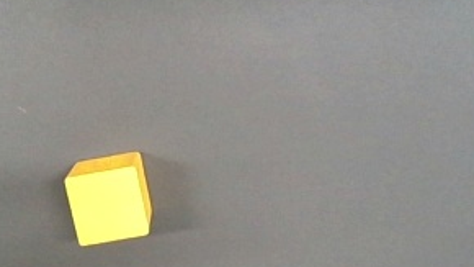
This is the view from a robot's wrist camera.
the yellow block grip opening:
5.3 cm.
